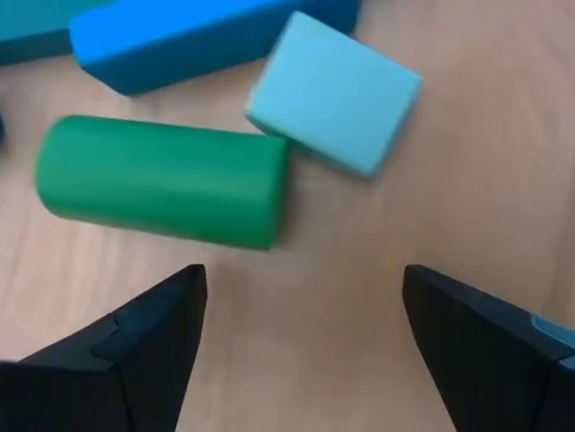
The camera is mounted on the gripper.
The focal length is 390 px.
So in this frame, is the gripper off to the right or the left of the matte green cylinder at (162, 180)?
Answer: Right.
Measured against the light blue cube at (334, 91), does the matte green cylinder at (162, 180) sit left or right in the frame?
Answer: Left.
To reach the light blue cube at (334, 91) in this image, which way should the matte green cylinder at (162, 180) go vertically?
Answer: Up.
